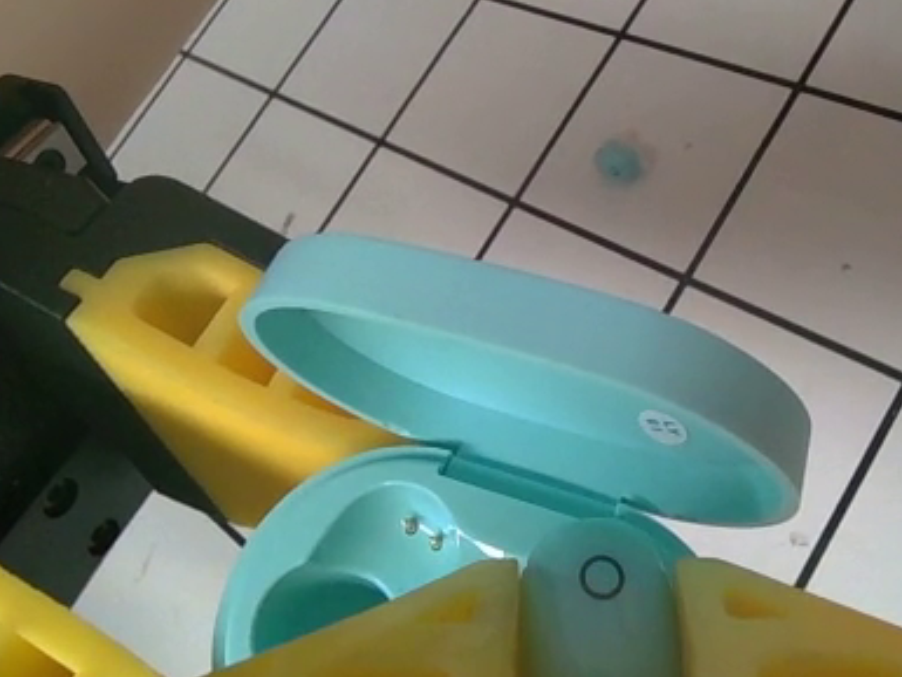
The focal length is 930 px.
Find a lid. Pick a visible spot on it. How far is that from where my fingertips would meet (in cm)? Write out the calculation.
Where the fingertips would meet: at (603, 611), depth: about 9.3 cm
Lid: at (373, 352), depth: about 10.7 cm
Forward = object depth - fingertip depth = 10.7 - 9.3 = 1.4 cm
Right of the fingertips: about -2.6 cm
Down from the fingertips: about -2.5 cm
Distance = sqrt(forward^2 + right^2 + down^2) = sqrt(1.4^2 + (-2.6)^2 + (-2.5)^2) = 3.9 cm
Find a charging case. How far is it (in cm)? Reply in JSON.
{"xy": [554, 401], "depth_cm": 9.9}
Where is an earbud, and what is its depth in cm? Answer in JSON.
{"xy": [600, 659], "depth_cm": 8.1}
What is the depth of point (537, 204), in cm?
43.7
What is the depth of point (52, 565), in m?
0.144
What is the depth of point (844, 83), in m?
0.398
